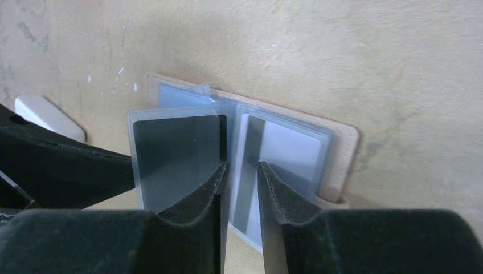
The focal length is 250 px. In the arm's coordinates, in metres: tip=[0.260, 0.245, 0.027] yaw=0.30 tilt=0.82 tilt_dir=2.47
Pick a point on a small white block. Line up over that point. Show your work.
Small white block: at (34, 108)
Going straight down, the gripper lands at: (252, 161)
Error right in the picture ≈ -0.273 m
Error up in the picture ≈ 0.021 m
Picture right, in the arm's axes = (cos(yaw), sin(yaw)) = (cos(0.30), sin(0.30)) = (0.955, 0.296)
Picture up, in the arm's axes = (-sin(yaw), cos(yaw)) = (-0.296, 0.955)
Move = error right × picture right + error up × picture up = -0.273 × (0.955, 0.296) + 0.021 × (-0.296, 0.955) = (-0.267, -0.061) m
New position = tip + move = (0.260, 0.245) + (-0.267, -0.061) = (-0.007, 0.184) m
Distance to move = √((-0.267)² + (-0.061)²) = 0.274 m
Lined up already (within 0.02 m)? 0.274 ≥ 0.02, so no
